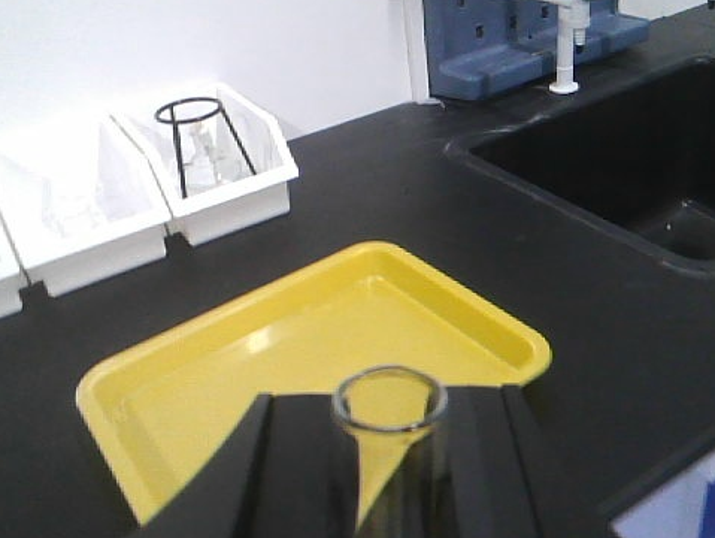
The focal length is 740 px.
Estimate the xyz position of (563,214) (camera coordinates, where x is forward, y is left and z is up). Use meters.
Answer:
(0.818, -0.231, 0.061)

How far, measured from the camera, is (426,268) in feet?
2.312

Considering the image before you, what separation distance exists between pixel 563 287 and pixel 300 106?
0.541 m

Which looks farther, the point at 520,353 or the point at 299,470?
the point at 520,353

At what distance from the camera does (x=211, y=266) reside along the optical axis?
0.817 metres

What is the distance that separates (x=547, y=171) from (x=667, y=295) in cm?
44.9

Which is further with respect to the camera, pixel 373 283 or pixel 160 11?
pixel 160 11

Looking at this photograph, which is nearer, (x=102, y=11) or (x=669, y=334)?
(x=669, y=334)

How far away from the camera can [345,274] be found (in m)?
0.740

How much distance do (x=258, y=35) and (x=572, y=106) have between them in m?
0.463

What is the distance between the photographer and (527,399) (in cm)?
58.7

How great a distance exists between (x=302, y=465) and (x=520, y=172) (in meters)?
1.005

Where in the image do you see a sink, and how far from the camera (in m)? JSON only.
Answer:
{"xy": [684, 157], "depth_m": 1.238}

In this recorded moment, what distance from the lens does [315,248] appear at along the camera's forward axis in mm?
821

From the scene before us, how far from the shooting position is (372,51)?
1.106 meters

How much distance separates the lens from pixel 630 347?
0.621m

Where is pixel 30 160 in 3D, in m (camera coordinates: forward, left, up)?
(0.919, 0.399, 0.133)

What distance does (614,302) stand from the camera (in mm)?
673
